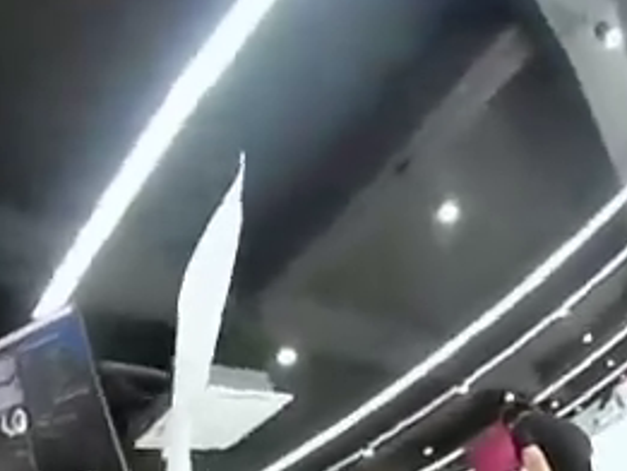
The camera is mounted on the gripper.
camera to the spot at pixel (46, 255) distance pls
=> 2.46 m.
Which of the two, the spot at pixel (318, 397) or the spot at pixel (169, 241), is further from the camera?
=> The spot at pixel (318, 397).
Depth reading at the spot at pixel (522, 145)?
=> 3.28 m.
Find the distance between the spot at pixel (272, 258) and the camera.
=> 3.14 m.
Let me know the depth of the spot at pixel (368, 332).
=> 4.02 m.
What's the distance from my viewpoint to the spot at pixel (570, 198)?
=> 3.88 m.
